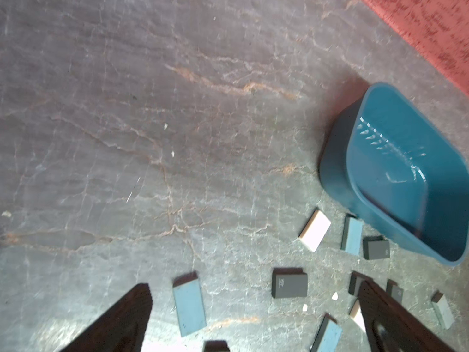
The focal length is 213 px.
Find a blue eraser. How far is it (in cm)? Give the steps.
Pixel: (188, 306)
Edge pixels: (175, 306), (202, 301)
Size in the image = √((202 - 175)² + (306 - 301)²) = 27 px
Real size ≈ 2.6 cm
Distance from the camera = focal length · real size / size in the image = 213 · 2.6 / 27 = 20.5 cm
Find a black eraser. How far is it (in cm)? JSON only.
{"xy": [289, 284], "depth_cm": 25.0}
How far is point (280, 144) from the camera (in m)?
0.282
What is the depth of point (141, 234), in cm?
20.8
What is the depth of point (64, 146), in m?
0.194
